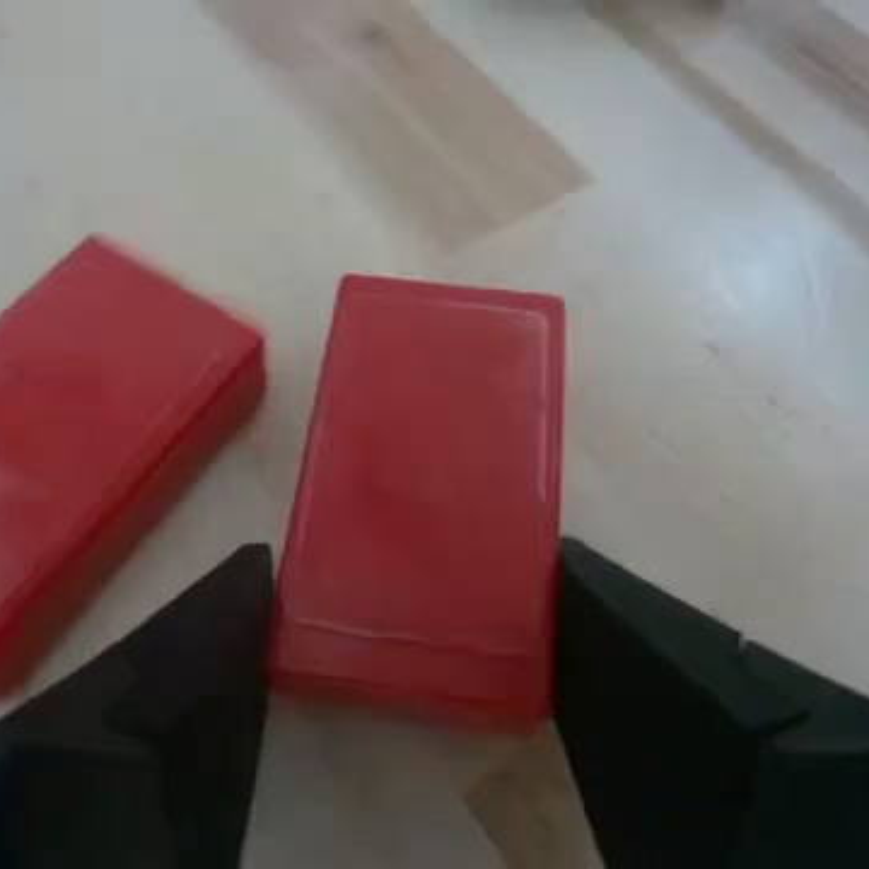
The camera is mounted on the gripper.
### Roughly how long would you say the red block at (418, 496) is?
5.9 cm

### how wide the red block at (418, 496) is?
3.3 cm

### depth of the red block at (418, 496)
9.9 cm

